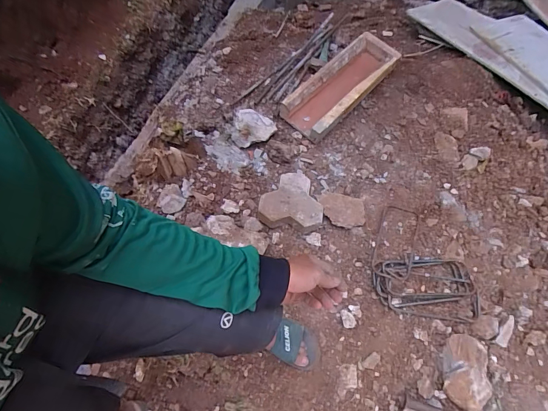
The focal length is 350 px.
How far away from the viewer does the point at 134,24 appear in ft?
5.997

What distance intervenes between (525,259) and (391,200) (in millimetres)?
413

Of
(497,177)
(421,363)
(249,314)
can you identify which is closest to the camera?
(249,314)

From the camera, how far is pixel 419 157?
1.205 m

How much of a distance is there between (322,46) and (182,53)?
3.226 feet

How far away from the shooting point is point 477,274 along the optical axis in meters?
1.020

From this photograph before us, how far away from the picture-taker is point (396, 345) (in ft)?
3.134

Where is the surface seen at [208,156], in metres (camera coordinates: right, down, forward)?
(-0.224, -0.169, 1.195)

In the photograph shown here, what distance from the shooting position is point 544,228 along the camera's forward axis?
1085 mm

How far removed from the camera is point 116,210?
39.7 centimetres

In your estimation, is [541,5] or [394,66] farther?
[541,5]

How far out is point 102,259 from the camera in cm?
39.6

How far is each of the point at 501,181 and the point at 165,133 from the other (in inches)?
43.08

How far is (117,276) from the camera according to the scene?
1.389 ft

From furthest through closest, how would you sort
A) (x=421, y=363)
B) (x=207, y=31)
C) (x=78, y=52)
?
(x=207, y=31) > (x=78, y=52) > (x=421, y=363)

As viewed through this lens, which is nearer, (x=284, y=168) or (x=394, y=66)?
(x=284, y=168)

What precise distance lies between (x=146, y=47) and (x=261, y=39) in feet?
2.159

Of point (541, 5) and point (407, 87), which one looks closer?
point (407, 87)

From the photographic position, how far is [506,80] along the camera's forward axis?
51.94 inches

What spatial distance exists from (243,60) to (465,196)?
1.025m

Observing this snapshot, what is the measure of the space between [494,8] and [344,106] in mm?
1757

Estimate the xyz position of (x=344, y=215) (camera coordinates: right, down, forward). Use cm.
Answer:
(22.0, 3.1, 108.7)

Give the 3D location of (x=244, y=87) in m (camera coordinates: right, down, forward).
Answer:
(-0.119, -0.478, 1.412)
